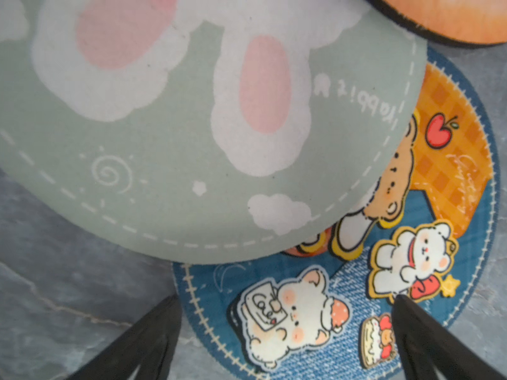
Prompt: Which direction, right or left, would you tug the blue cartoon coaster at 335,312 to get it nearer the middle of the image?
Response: left

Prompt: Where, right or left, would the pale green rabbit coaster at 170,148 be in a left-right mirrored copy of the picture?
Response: right

